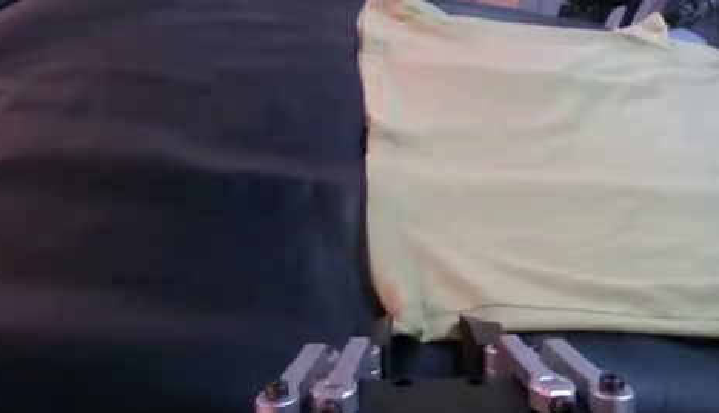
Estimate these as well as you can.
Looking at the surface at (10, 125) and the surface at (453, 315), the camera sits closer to the surface at (453, 315).
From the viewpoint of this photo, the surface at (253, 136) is 0.34 m away.
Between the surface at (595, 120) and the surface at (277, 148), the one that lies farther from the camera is the surface at (595, 120).
